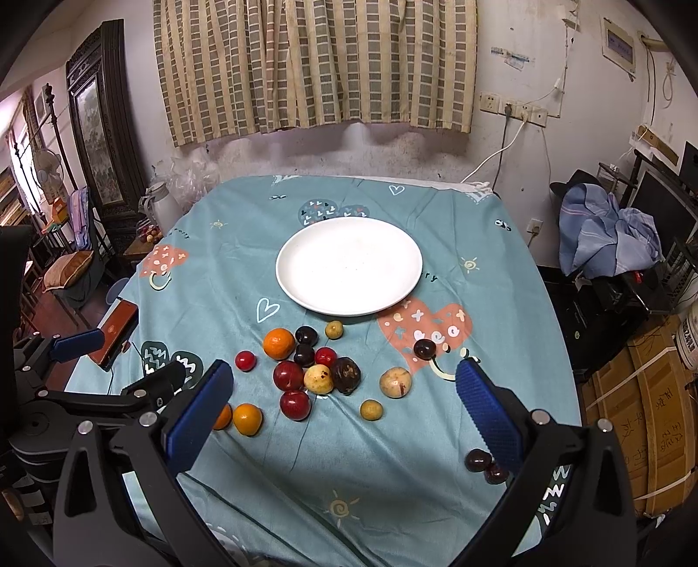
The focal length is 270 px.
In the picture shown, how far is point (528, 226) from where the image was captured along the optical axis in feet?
3.936

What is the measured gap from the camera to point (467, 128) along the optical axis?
2.736ft

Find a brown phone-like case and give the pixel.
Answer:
(114,333)

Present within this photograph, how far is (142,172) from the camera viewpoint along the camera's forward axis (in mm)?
1223

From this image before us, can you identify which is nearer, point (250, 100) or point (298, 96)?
point (298, 96)

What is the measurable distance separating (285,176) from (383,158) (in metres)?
0.558

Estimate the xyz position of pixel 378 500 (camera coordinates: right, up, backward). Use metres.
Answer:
(0.037, -0.244, -0.229)

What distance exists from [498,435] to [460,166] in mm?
1277

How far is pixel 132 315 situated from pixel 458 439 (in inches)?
23.48

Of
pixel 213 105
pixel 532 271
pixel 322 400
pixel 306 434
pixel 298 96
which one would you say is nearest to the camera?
pixel 306 434

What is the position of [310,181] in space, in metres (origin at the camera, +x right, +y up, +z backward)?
(-0.104, 0.311, -0.759)

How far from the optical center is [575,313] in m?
1.041

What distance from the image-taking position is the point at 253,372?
35.9 cm

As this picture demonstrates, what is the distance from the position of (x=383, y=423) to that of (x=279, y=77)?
1.149m

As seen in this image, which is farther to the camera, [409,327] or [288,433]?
[409,327]

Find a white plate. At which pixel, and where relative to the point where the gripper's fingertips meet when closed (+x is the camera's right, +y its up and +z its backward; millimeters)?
(349, 265), offset (6, 72, -366)

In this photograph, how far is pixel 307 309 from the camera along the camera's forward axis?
43.3 centimetres

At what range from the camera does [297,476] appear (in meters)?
0.253

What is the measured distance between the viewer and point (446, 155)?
1066 millimetres
